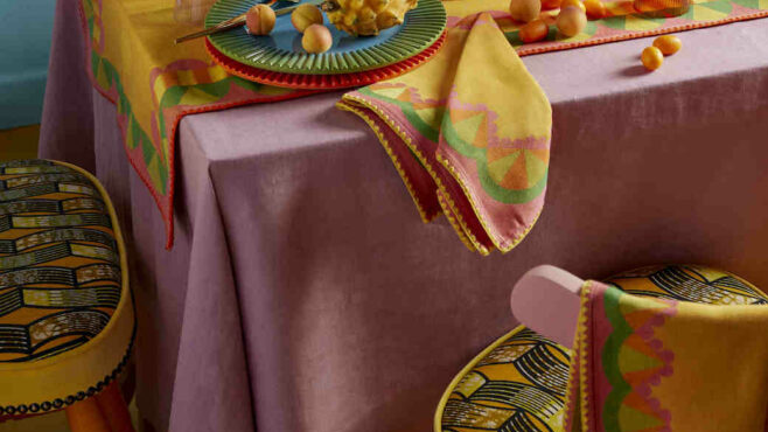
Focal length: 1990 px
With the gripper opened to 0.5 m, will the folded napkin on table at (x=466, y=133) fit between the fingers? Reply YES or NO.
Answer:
YES
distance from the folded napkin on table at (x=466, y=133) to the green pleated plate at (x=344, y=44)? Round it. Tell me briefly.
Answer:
Estimated: 0.2 m.
